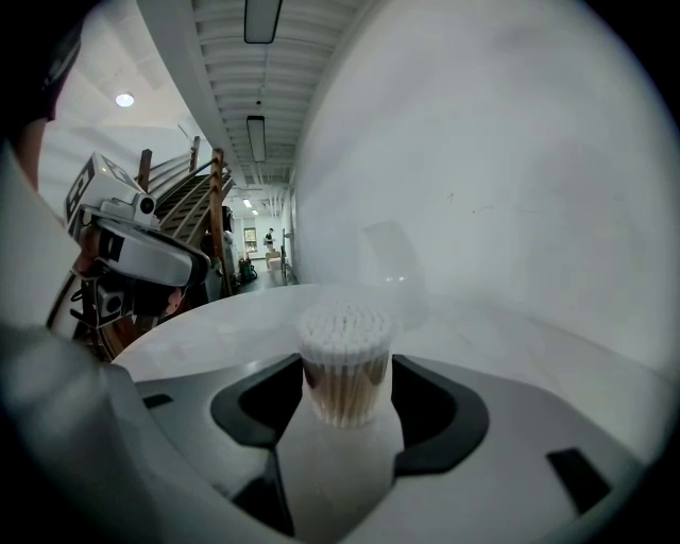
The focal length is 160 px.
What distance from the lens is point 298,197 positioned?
2.279 m

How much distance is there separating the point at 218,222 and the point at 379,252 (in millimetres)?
2511

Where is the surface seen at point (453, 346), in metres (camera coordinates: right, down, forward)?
(0.132, 0.086, 0.160)

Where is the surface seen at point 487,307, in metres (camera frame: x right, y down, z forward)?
(0.282, 0.064, 0.247)

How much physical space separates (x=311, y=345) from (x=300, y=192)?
241.7cm

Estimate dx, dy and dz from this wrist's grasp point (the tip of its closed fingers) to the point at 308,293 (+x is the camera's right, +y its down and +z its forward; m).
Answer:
(-0.068, -0.010, 0.248)

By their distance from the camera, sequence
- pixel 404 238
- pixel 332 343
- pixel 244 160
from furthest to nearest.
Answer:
pixel 244 160 → pixel 404 238 → pixel 332 343

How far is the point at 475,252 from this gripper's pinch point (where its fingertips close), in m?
0.338

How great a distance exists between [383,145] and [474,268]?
0.507m

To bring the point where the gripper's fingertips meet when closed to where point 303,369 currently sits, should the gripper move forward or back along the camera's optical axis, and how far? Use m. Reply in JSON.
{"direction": "back", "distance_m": 0.022}

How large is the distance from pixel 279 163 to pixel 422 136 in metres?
3.406

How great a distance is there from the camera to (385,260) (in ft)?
1.832

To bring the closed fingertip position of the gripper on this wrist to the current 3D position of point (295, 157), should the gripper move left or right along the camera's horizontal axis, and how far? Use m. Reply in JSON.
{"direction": "left", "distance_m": 0.800}

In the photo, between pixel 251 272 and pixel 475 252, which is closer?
pixel 475 252

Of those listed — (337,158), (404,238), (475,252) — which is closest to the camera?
(475,252)

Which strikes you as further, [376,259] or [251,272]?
[251,272]

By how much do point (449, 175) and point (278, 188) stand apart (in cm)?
392.0

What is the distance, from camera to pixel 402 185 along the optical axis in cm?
43.4

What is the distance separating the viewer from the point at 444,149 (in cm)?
28.4

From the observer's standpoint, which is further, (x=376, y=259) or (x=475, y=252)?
(x=376, y=259)

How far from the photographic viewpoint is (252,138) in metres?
1.577

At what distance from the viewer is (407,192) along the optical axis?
1.381 feet

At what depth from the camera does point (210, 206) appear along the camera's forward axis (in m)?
1.862

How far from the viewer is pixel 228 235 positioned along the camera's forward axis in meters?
2.439

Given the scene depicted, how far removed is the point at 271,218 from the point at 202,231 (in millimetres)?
2111

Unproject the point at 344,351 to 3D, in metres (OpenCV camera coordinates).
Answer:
(0.001, 0.036, 0.071)

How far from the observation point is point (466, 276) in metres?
0.294
